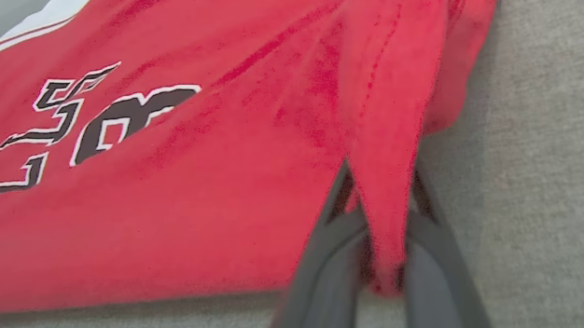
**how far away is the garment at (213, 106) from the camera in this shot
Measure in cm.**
Close to 20.0 cm.

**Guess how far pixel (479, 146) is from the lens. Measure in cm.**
Roughly 13.6 cm from the viewpoint.

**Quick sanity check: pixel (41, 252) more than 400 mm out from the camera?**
No.

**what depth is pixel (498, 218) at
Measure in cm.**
Close to 12.4 cm.

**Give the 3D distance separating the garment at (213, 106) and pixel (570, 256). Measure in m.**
roughly 0.147 m

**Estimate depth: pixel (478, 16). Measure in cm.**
I'd estimate 15.0 cm.

